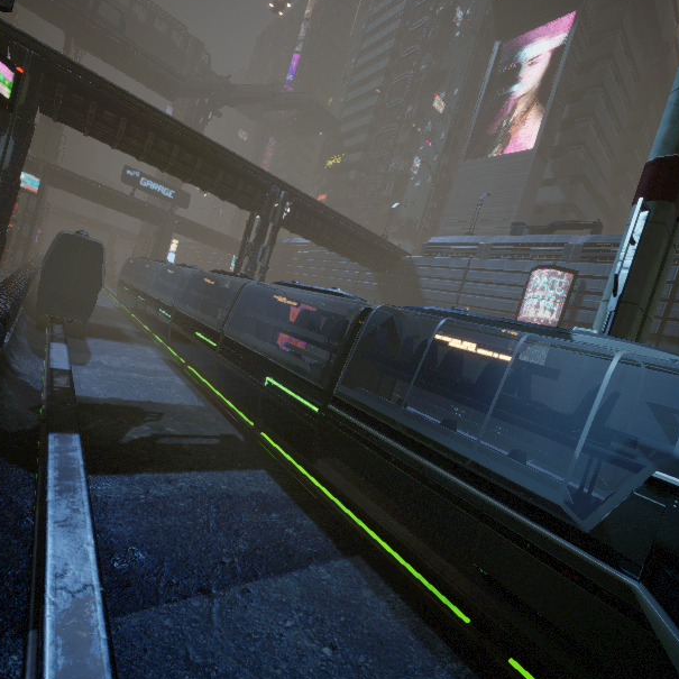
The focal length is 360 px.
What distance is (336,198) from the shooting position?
59684 mm

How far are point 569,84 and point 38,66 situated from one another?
46260 millimetres

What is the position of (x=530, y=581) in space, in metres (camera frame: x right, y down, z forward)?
(2.99, 3.81, 5.69)

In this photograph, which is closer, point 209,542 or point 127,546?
point 127,546

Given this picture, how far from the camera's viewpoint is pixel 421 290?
100ft

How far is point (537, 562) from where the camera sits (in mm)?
5639

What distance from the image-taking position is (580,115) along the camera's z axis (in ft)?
124

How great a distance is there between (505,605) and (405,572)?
8.09 feet

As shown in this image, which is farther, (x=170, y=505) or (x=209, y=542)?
(x=170, y=505)

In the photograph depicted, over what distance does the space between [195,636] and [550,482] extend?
604 centimetres

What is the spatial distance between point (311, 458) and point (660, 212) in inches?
426

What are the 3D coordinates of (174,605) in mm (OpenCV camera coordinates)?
(-2691, 4327, 5753)

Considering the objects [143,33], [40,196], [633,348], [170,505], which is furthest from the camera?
[143,33]

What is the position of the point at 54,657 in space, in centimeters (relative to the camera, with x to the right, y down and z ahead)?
(-314, 349, 386)

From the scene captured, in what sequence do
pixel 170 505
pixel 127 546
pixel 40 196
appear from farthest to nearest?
pixel 40 196 > pixel 170 505 > pixel 127 546

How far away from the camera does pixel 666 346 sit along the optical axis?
1858 cm

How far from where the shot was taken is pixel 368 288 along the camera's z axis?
35359 mm

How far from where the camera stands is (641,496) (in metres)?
4.92

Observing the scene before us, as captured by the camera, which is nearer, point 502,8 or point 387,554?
point 387,554

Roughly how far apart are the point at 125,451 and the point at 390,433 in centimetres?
752

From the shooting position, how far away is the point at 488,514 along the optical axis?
20.6 ft

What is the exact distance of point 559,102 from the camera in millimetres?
38072

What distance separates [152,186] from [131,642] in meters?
48.8
